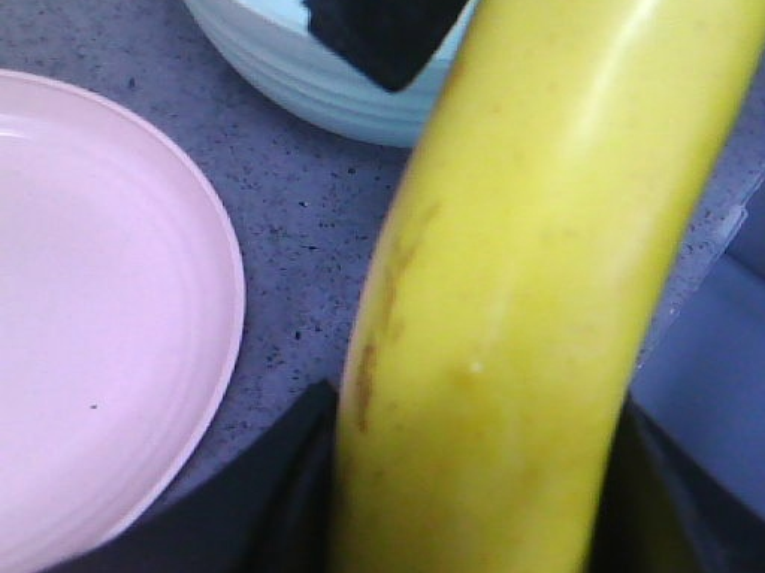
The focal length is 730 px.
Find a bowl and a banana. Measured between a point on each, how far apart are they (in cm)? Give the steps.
Bowl: pixel (314, 78), depth: about 23.8 cm
Banana: pixel (565, 152), depth: about 8.6 cm
Offset across the image: about 8.1 cm
Depth offset = 23.8 - 8.6 = 15.2 cm
Distance = sqrt(offset across the image^2 + depth offset^2) = sqrt(8.1^2 + 15.2^2) = 17.2 cm
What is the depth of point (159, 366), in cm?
25.6
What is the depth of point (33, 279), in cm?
26.2
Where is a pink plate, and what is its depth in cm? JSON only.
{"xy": [124, 291], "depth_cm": 26.6}
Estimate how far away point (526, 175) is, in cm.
8.6
